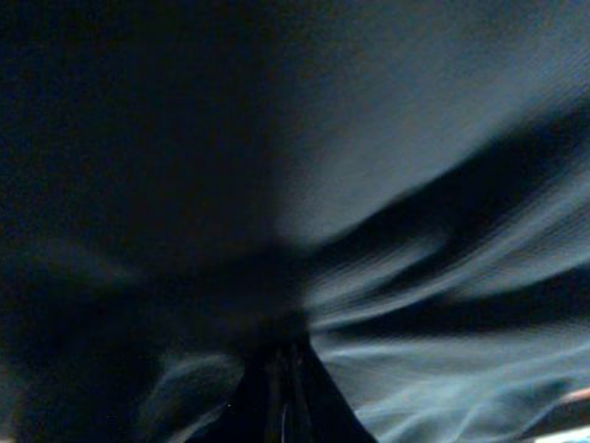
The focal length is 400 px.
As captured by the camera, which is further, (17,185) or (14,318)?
(14,318)

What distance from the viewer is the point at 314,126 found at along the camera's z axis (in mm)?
67

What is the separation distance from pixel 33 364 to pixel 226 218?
7.0 centimetres

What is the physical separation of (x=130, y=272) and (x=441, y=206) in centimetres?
7.0

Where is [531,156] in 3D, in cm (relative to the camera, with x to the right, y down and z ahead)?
(4.9, -1.3, 8.3)

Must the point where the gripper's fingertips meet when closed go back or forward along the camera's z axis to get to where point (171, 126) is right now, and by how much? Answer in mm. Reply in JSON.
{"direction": "back", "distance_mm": 33}

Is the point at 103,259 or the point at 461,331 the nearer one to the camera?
the point at 103,259

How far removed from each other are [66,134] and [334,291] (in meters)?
0.066

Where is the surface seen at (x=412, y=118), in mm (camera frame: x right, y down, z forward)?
(21, -18, 71)

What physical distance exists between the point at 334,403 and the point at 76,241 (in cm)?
5.6

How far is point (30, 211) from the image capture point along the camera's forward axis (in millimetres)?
69

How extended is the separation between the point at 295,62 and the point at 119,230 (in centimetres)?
4.5

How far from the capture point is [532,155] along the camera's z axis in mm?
82

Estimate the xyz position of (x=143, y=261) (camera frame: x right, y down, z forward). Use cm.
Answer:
(-3.2, 0.8, 8.3)

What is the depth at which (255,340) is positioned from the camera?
0.354 ft

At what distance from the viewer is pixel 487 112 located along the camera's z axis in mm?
73

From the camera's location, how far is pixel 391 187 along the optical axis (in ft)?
0.271

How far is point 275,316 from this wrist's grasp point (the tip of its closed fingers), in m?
0.012

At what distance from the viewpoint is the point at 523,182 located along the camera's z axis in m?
0.086

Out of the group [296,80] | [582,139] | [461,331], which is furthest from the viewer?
[461,331]

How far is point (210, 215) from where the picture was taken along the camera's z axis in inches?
3.03

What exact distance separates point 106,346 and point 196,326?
0.023 meters

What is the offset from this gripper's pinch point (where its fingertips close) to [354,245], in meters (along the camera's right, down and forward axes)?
(0.016, -0.028, -0.004)

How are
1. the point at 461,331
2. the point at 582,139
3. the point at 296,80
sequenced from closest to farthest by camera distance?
the point at 296,80 → the point at 582,139 → the point at 461,331

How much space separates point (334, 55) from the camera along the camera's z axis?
59 mm

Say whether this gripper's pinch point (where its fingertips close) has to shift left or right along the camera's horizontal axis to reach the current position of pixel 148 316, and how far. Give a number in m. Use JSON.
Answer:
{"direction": "left", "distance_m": 0.033}
